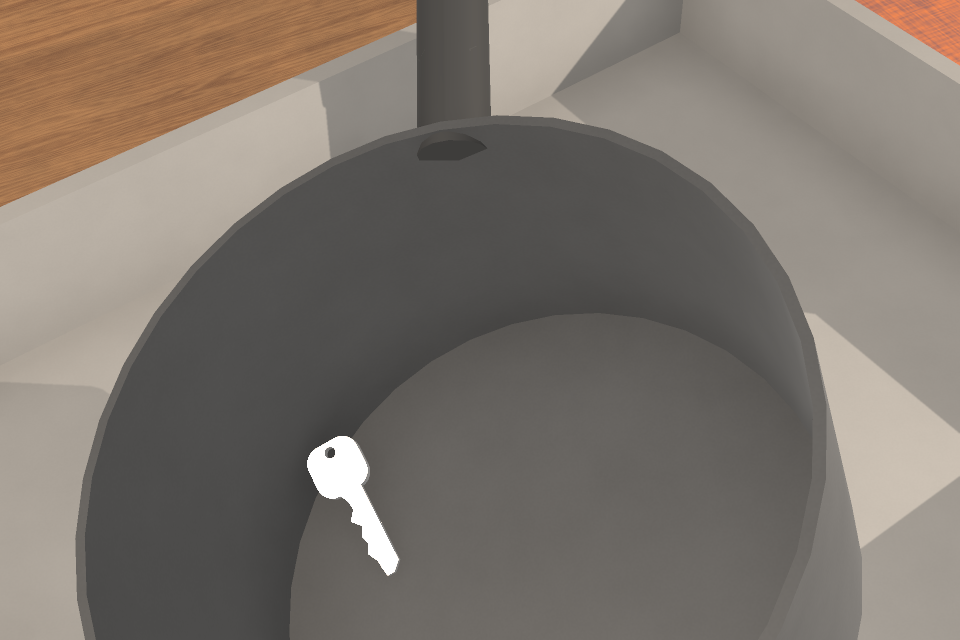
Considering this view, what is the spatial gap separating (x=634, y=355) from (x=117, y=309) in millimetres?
260

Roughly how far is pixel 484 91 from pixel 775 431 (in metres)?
0.14

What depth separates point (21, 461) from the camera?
517 mm

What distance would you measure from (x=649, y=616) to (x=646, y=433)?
0.06 m

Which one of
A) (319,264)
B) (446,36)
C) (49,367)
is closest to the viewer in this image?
(446,36)

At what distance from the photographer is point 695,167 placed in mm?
620

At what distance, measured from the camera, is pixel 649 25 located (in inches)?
26.48

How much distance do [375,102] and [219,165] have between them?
81 millimetres

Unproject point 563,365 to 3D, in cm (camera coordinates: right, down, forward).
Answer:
(2.9, 1.6, 43.8)

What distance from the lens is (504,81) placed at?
0.63 metres

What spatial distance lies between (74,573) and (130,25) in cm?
151.7

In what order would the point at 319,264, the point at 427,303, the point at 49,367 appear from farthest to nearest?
the point at 49,367, the point at 427,303, the point at 319,264

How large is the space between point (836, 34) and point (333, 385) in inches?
12.25

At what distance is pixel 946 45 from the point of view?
68.1 cm

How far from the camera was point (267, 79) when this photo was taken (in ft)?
5.77

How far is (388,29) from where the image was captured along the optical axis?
1826 mm

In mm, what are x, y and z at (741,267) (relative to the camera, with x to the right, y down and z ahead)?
(70, -14, 336)

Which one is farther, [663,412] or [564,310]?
[564,310]

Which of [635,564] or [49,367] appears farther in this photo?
[49,367]

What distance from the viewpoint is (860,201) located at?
600 millimetres

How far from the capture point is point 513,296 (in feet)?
1.44

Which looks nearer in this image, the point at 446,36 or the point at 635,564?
the point at 446,36

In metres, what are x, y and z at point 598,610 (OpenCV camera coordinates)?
(0.037, 0.091, 0.394)
